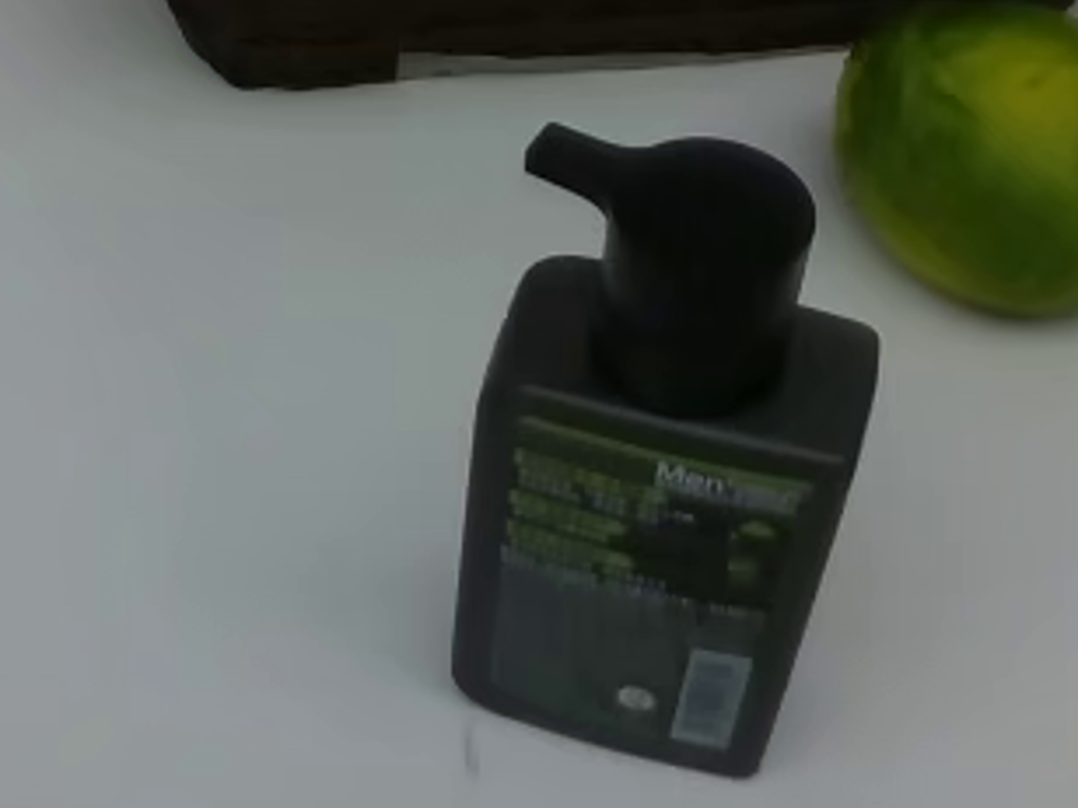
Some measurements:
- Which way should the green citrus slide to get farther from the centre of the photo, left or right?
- right
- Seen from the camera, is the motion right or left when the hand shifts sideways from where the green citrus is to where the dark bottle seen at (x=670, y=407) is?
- left
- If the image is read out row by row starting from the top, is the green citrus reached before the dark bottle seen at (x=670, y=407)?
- yes
